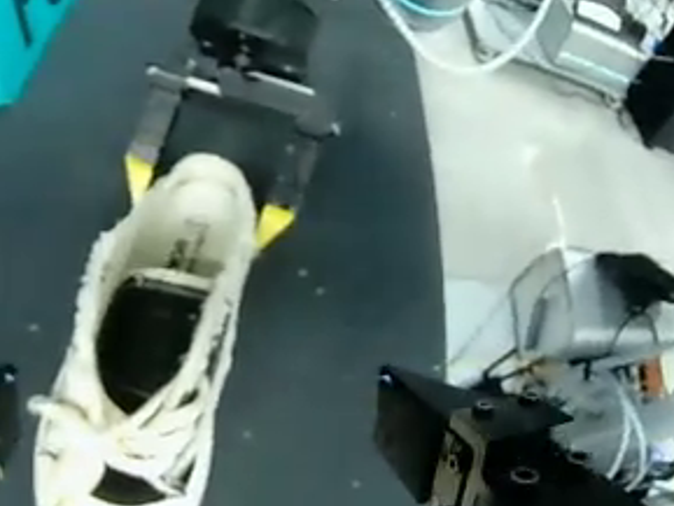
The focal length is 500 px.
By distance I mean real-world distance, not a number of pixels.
Tell me how far it is between the spot at (138,59) and the spot at (183,129).
=> About 99 mm apart.
Who's closer to the camera, the spot at (283,329) or the spot at (409,388)?
=> That's the spot at (409,388).
Can you tell me whether the spot at (402,383) or the spot at (253,239) is closer to the camera?
=> The nearer one is the spot at (402,383).
Need depth of the spot at (138,59) from the camera.
=> Its depth is about 404 mm.
I'm trying to tell which is farther from the camera, the spot at (183,129) or the spot at (73,255).
=> the spot at (183,129)
